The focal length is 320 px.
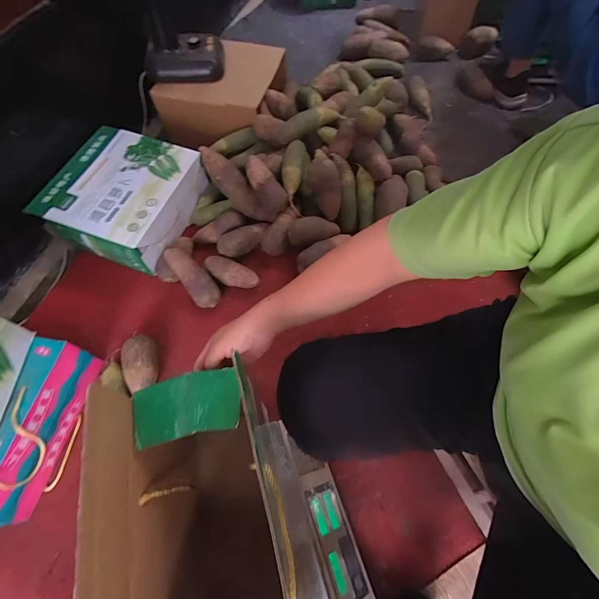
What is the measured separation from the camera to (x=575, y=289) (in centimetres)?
21.3

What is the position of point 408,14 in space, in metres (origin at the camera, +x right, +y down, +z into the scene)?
(0.530, -1.386, 1.575)

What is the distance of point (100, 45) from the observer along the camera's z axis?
108.0 cm

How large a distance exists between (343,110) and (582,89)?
84.2 centimetres

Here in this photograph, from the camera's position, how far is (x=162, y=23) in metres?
1.006

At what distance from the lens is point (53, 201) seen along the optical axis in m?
0.855

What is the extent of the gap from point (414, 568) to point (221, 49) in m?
1.481

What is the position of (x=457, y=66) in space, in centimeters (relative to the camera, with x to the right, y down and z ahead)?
(63.0, -92.5, 128.7)

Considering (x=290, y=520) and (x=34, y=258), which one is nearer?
(x=290, y=520)

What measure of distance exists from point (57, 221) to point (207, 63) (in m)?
0.673

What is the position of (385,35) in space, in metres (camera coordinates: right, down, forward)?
(0.358, -1.098, 1.348)

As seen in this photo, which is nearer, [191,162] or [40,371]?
[40,371]

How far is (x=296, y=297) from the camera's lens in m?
0.400

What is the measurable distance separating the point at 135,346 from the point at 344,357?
1.807 ft

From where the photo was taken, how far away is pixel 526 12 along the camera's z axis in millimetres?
1057

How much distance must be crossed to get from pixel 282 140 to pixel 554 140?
0.839 m

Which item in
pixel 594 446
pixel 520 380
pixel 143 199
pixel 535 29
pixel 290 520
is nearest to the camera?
pixel 594 446

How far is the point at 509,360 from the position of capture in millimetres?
293

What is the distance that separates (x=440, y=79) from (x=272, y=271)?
3.455 feet

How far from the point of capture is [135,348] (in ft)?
2.405

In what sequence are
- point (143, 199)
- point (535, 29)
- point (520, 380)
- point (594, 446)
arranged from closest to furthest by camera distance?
1. point (594, 446)
2. point (520, 380)
3. point (143, 199)
4. point (535, 29)

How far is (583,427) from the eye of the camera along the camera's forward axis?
229 mm

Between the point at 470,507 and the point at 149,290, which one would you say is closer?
the point at 470,507
